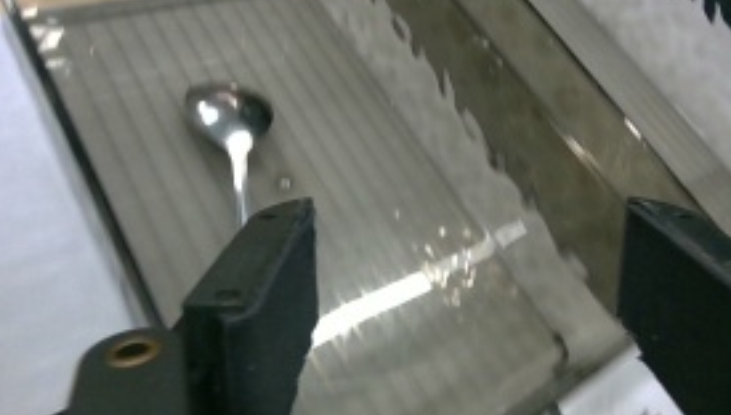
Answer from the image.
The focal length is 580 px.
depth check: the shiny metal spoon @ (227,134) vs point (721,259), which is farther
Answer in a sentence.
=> From the camera's viewpoint, the farther of the shiny metal spoon @ (227,134) and point (721,259) is the shiny metal spoon @ (227,134).
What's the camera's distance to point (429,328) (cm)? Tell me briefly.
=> Point (429,328) sits 23.7 cm from the camera.
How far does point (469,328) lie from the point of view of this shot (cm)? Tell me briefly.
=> Measured from the camera, point (469,328) is 24.1 cm away.
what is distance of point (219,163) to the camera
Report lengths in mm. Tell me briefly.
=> Point (219,163) appears at a camera distance of 255 mm.
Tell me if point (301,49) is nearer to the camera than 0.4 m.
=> Yes.
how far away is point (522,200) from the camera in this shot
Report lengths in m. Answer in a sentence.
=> In this image, the depth of point (522,200) is roughly 0.239 m.
